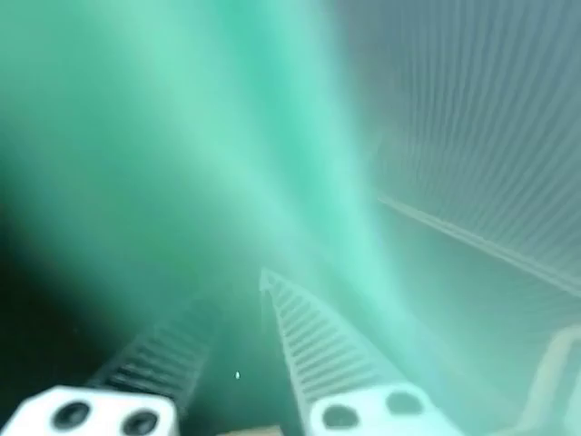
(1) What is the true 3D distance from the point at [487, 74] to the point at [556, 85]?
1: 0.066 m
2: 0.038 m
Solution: 2
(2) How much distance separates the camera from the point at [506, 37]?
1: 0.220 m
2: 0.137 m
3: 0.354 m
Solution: 1
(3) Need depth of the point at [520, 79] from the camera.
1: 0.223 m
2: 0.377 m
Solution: 1
